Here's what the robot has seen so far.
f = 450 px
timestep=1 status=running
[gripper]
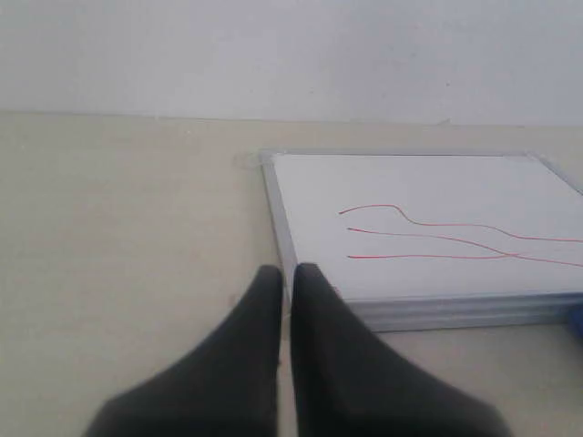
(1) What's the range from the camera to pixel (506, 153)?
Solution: 630mm
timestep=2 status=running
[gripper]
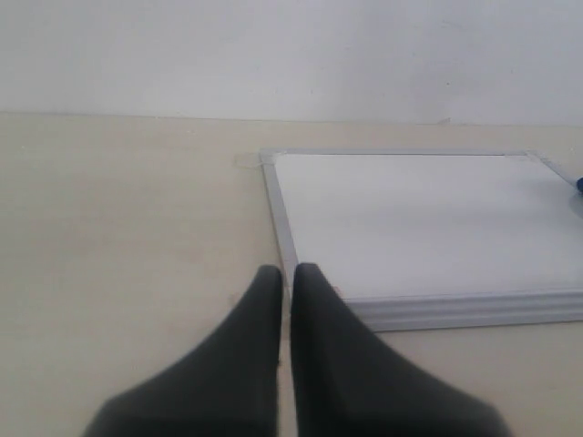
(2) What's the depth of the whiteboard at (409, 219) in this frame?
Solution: 469mm
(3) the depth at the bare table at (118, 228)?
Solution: 435mm
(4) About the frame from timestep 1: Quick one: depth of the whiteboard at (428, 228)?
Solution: 457mm
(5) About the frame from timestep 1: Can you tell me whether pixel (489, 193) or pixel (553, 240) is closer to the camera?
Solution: Pixel (553, 240)
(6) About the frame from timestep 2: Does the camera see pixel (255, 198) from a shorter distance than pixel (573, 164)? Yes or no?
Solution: Yes
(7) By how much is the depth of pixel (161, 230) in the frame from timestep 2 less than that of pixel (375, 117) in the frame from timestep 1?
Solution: 286mm
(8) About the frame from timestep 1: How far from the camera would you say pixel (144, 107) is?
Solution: 669mm
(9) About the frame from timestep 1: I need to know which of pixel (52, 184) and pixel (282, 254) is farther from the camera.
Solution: Pixel (52, 184)
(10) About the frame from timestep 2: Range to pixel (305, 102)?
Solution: 698mm
